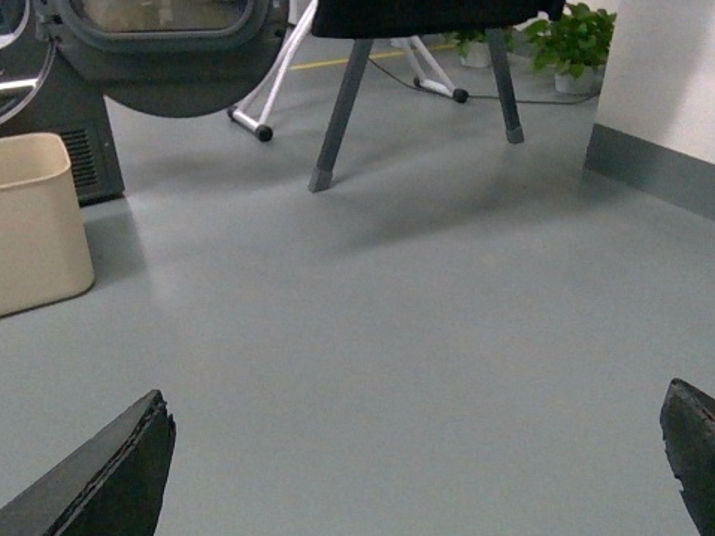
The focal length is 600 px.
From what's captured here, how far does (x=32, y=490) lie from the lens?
2.96 inches

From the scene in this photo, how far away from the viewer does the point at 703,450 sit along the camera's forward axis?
8.7 cm

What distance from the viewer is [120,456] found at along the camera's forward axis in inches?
3.21

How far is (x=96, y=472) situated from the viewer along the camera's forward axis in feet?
0.254

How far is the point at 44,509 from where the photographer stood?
0.071 m

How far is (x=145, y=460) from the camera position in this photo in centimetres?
8.8
